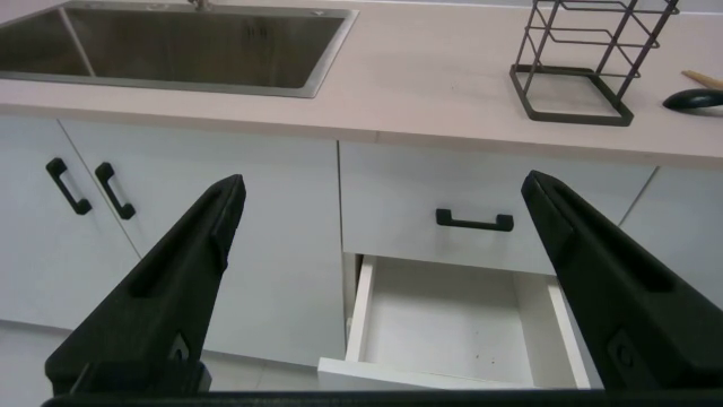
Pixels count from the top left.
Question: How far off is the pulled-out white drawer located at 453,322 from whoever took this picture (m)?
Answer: 0.693

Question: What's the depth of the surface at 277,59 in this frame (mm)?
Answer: 833

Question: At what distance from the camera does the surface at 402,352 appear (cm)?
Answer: 64.9

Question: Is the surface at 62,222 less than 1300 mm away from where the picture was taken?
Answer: Yes

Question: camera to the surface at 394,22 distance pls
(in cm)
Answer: 75.7

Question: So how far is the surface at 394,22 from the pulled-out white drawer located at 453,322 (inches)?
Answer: 24.0

